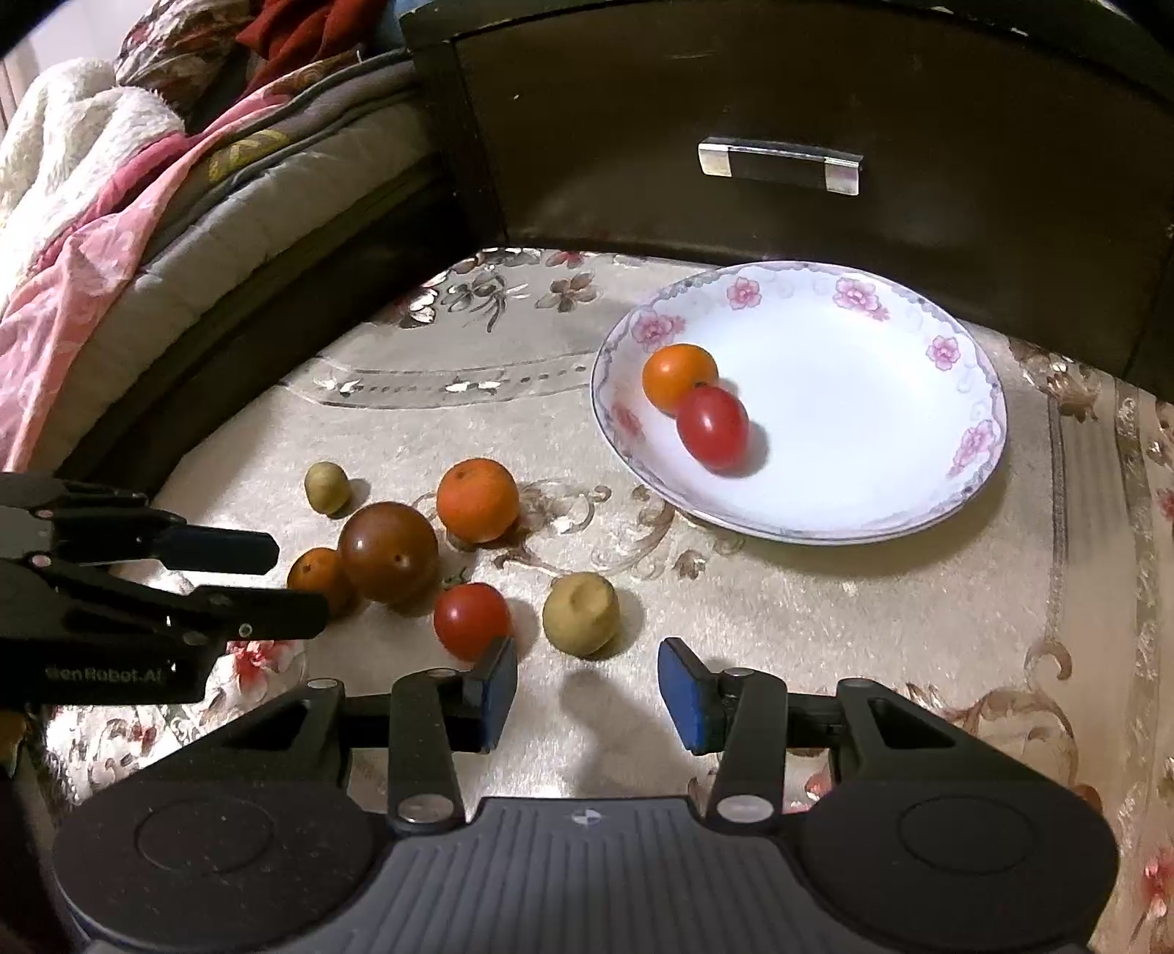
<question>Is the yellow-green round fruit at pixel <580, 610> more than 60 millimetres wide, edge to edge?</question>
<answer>no</answer>
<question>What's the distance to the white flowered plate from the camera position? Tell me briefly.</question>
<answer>Estimated at 221 millimetres.</answer>
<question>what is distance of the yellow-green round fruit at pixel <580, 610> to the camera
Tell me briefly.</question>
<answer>178 millimetres from the camera.</answer>
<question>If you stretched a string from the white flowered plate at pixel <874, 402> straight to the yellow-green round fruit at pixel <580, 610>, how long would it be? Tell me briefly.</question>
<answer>Roughly 163 millimetres.</answer>
